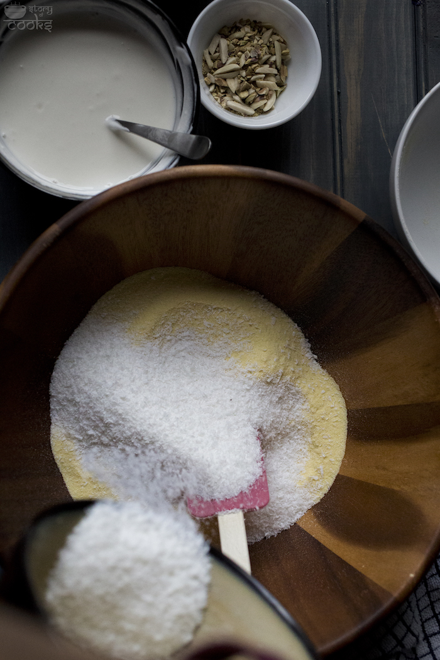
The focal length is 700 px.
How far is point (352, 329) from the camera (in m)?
0.46
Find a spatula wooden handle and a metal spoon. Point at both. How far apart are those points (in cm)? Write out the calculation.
Spatula wooden handle: pixel (234, 539), depth ≈ 41.3 cm
Metal spoon: pixel (165, 137), depth ≈ 42.3 cm
Difference in the image plane ≈ 24.4 cm
Depth difference = 42.3 - 41.3 = 1.0 cm
Distance = √(difference in the image plane² + depth difference²) = √(24.4² + 1.0²) = 24.4 cm
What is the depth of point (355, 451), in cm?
46.3
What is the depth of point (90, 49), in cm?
43.8
